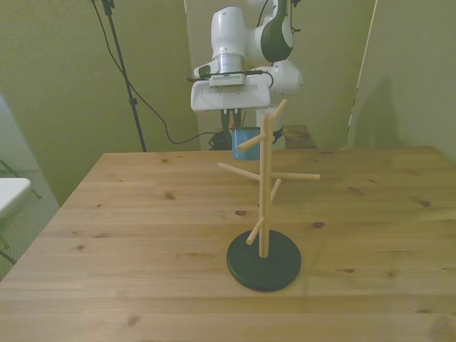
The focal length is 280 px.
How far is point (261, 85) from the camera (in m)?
0.685
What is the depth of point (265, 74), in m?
0.699
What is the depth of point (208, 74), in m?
0.685
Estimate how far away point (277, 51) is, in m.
0.707
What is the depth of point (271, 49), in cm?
70.3
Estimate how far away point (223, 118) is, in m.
0.703
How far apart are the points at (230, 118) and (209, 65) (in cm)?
13.6
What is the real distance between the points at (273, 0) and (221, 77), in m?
0.285
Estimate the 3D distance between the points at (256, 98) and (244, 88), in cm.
4.1
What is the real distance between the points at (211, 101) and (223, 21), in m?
0.190
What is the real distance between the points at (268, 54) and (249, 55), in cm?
5.5
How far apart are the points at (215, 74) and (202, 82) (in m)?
0.038
